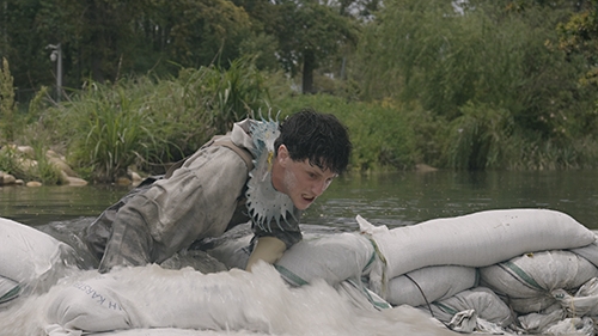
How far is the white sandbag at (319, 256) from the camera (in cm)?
353.7
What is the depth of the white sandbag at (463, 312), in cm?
373.8
